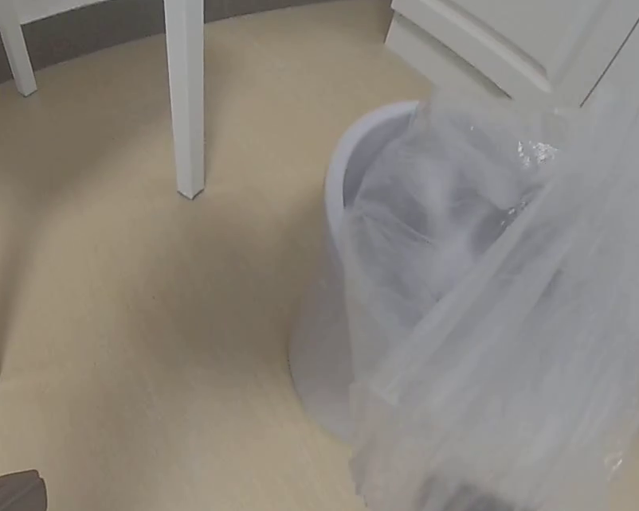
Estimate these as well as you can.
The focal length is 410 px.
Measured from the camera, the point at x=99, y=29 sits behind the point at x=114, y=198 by 14.0 centimetres.
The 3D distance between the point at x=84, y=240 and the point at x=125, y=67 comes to 37.5 centimetres.
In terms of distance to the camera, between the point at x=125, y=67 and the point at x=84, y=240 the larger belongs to the point at x=125, y=67.
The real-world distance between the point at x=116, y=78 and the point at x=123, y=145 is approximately 17.5 centimetres.
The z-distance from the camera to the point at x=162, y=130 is 56.4 centimetres.
